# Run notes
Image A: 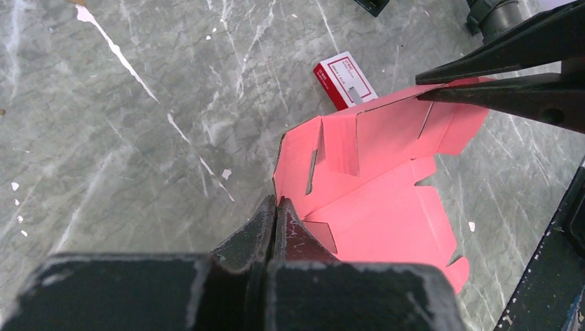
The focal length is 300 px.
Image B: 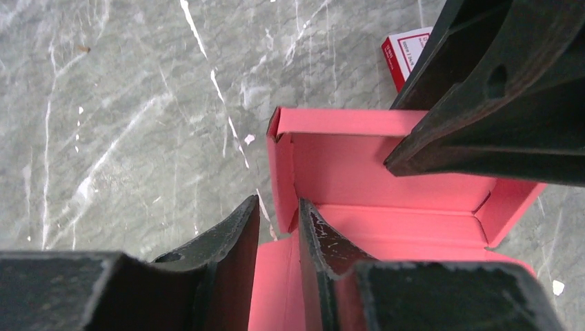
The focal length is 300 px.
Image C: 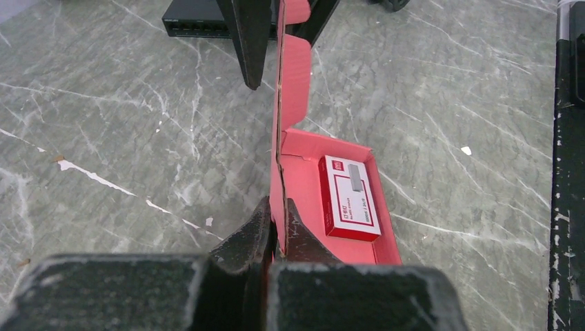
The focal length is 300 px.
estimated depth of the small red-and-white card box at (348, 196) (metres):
0.226
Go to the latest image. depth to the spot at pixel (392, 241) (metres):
0.207
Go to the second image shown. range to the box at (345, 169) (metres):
0.166
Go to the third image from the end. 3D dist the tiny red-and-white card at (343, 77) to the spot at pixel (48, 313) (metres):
0.271
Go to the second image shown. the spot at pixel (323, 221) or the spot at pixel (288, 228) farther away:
spot at pixel (288, 228)
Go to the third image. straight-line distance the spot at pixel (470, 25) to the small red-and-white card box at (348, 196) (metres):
0.324
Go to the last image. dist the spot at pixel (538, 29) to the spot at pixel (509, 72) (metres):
0.101
